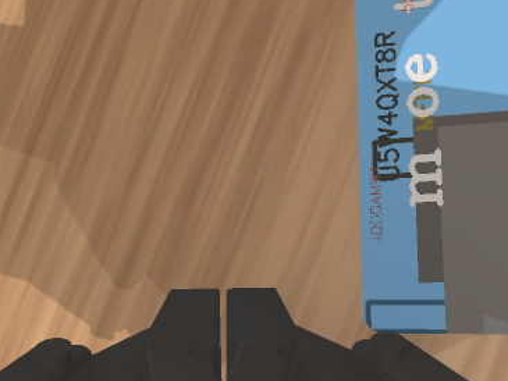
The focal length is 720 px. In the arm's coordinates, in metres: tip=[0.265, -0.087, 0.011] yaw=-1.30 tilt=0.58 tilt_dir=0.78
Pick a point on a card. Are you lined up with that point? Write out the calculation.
Card: pixel (496, 74)
Spot straight below the gripper: (238, 340)
Offset right in the picture: about 0.044 m
Offset up in the picture: about 0.041 m
Picture right, in the arm's axes = (cos(yaw), sin(yaw)) = (cos(-1.30), sin(-1.30)) = (0.267, -0.964)
Picture up, in the arm's axes = (-sin(yaw), cos(yaw)) = (0.964, 0.267)
Move = offset right * picture right + offset up * picture up = 0.044 * (0.267, -0.964) + 0.041 * (0.964, 0.267) = (0.051, -0.031) m
Target = tip + move = (0.265, -0.087) + (0.051, -0.031) = (0.316, -0.118) m
Distance to move = sqrt(0.051^2 + (-0.031)^2) = 0.060 m
Lined up (within 0.02 m)? 0.060 >= 0.02, so no
